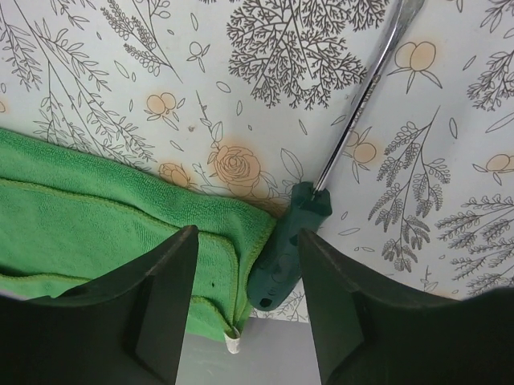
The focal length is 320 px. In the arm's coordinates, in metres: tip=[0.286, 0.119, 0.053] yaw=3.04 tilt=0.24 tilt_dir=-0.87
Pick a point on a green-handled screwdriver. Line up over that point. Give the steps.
Green-handled screwdriver: pixel (275, 274)
Where the gripper would land: (260, 183)
Error right in the image ~ 0.014 m
Error up in the image ~ -0.043 m
Image right, in the arm's axes = (cos(yaw), sin(yaw)) = (cos(3.04), sin(3.04)) = (-0.995, 0.101)
Image up, in the arm's axes = (-sin(yaw), cos(yaw)) = (-0.101, -0.995)
Move = error right * image right + error up * image up = 0.014 * (-0.995, 0.101) + (-0.043) * (-0.101, -0.995) = (-0.010, 0.044) m
Target = tip + move = (0.286, 0.119) + (-0.010, 0.044) = (0.276, 0.163) m
Distance to move = sqrt((-0.010)**2 + 0.044**2) = 0.045 m
Already lined up (within 0.02 m)? 0.045 >= 0.02, so no
